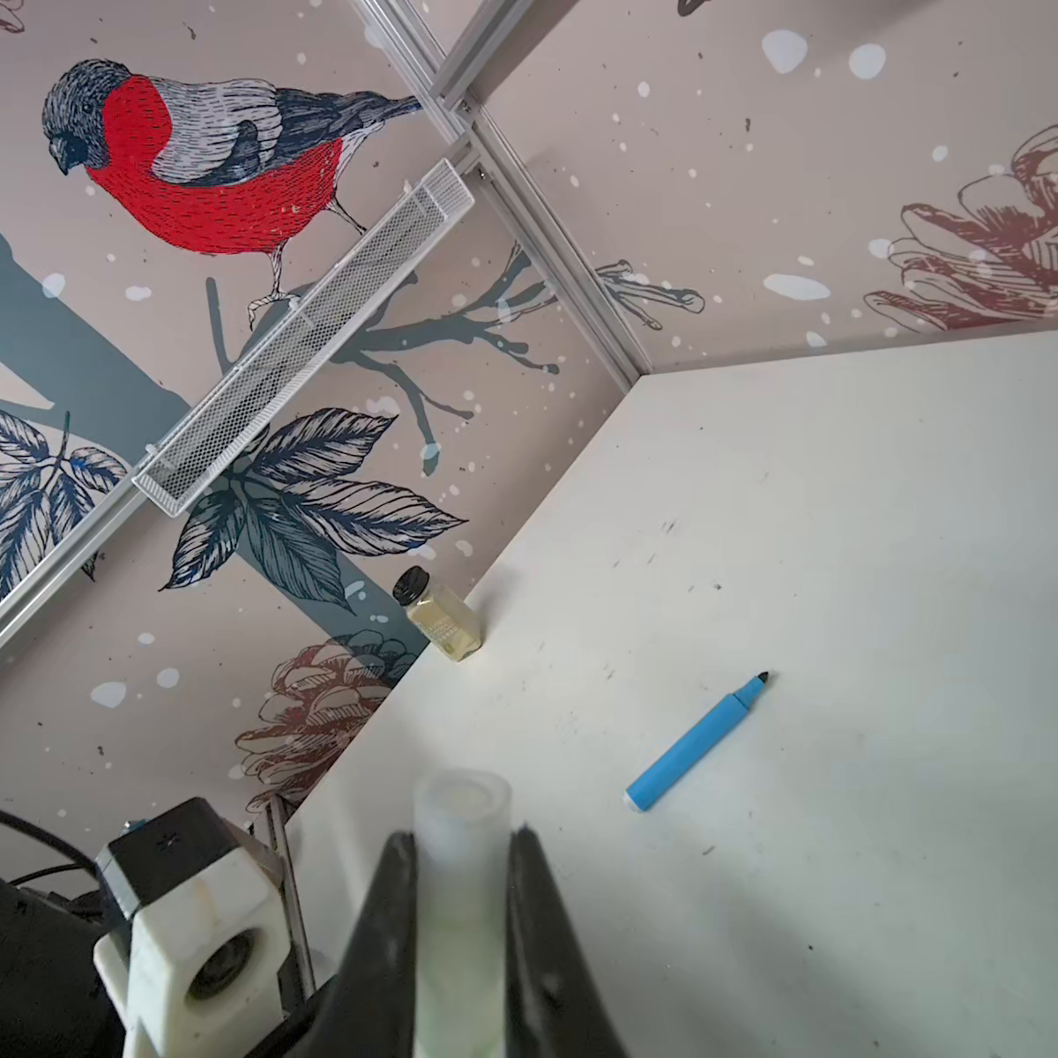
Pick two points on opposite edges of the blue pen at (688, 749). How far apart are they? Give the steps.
Actual size ≈ 12.1 cm
Endpoints: (631, 805), (768, 674)
Size in pixels = √((768 − 631)² + (805 − 674)²) = 190 px
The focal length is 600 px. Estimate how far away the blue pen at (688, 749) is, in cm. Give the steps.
Distance from the camera = focal length × actual size / size in pixels = 600 × 12.1 / 190 = 38.2 cm
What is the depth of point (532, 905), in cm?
7.6
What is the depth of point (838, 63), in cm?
44.1
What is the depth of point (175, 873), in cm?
15.7
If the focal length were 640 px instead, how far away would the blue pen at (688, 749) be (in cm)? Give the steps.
Distance from the camera = focal length × actual size / size in pixels = 640 × 12.1 / 190 = 40.8 cm
